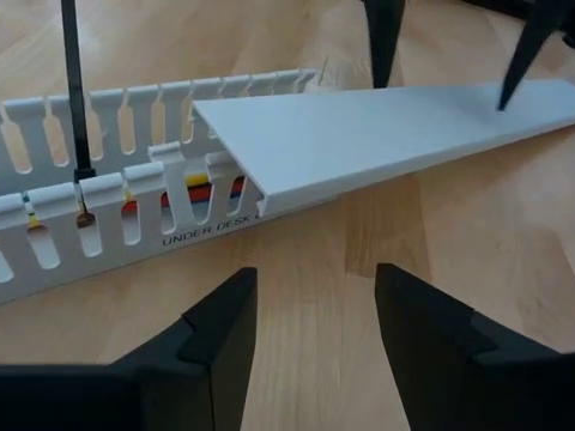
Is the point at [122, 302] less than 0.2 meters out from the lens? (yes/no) Yes
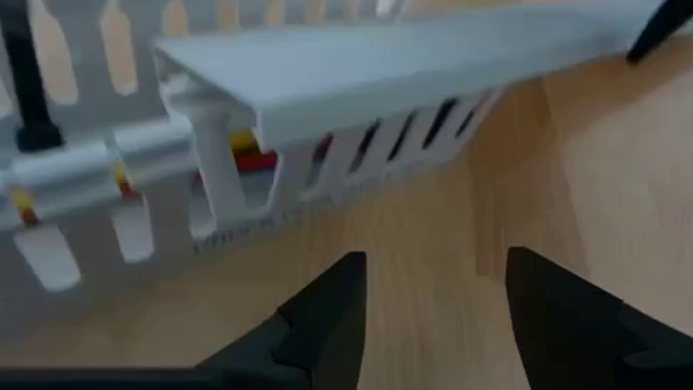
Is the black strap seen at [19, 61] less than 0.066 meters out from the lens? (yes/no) No
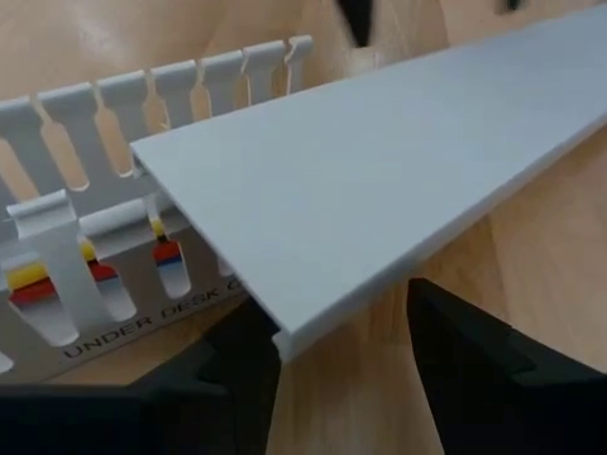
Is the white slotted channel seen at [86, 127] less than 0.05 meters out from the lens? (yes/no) No
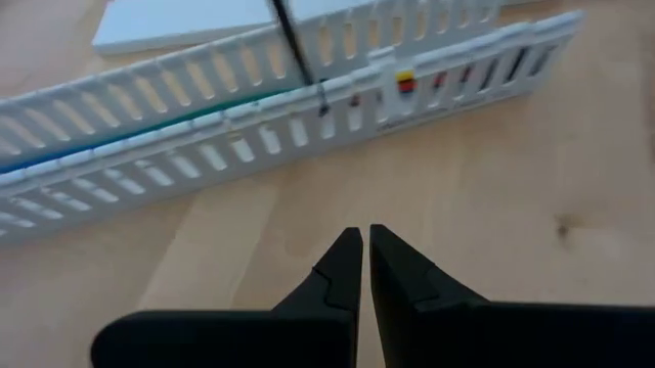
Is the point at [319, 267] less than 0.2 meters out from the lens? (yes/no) Yes
